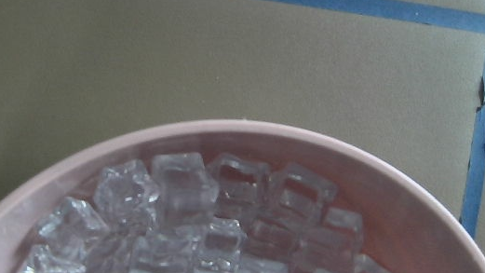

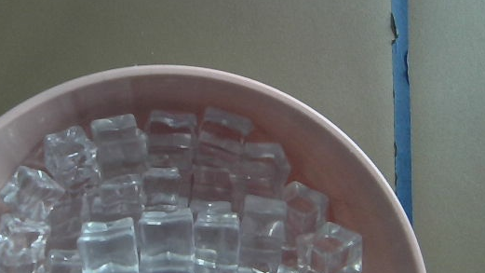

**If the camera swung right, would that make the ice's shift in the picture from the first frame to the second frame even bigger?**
yes

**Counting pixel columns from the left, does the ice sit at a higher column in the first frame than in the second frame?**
yes

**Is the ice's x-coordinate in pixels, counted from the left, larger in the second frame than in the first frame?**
no

